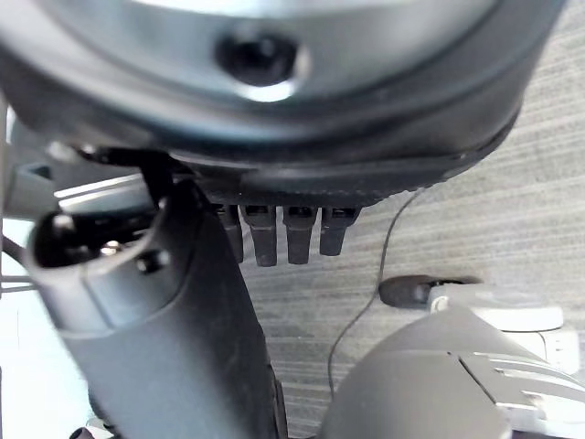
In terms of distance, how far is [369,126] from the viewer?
0.06 meters

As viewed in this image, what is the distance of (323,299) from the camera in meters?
0.73

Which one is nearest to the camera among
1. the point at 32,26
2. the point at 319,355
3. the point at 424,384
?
the point at 32,26

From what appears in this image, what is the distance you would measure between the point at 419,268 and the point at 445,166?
611 millimetres

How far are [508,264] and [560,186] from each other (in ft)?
0.56

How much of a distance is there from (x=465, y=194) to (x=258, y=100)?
64.6 centimetres

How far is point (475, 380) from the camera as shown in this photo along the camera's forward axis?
0.11 meters

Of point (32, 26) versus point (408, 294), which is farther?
point (408, 294)

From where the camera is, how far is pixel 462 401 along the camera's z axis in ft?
0.30

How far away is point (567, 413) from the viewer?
4.13 inches

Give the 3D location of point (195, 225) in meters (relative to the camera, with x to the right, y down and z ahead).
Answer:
(-0.022, -0.001, 0.061)

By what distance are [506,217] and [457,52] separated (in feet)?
2.10

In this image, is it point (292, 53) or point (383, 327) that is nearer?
point (292, 53)

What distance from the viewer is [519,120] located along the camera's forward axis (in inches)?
21.07

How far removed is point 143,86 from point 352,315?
709 mm

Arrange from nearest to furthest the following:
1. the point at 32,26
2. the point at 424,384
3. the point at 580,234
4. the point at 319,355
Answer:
the point at 32,26 → the point at 424,384 → the point at 580,234 → the point at 319,355

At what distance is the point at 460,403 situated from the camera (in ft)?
0.30

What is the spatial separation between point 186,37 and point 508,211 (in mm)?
674

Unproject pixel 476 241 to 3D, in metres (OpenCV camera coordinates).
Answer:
(0.384, 0.026, 0.570)

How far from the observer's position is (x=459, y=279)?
1.920 feet

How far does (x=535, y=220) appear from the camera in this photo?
52.7 centimetres

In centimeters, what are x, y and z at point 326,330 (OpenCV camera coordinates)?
(9.4, 26.9, 73.0)
